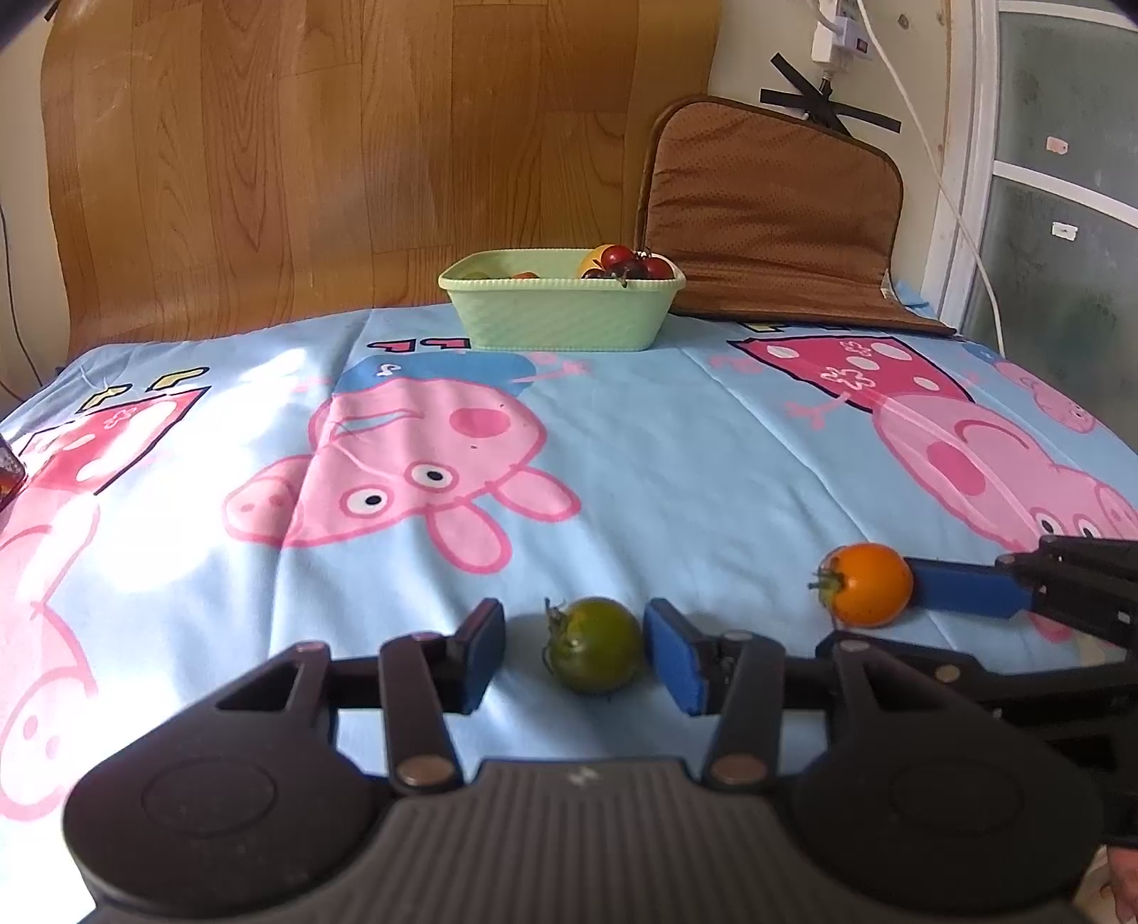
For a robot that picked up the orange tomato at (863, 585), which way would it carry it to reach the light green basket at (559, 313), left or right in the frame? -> Left.
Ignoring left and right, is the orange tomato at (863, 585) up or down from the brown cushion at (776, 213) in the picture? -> Down.
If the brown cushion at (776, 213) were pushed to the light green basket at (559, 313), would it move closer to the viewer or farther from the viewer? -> Closer.
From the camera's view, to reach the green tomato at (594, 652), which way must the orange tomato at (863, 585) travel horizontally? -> Left.
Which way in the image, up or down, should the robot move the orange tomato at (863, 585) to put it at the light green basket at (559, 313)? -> Up.
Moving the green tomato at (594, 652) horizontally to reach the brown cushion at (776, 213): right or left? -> Right.
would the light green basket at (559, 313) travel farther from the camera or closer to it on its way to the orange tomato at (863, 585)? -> Closer.
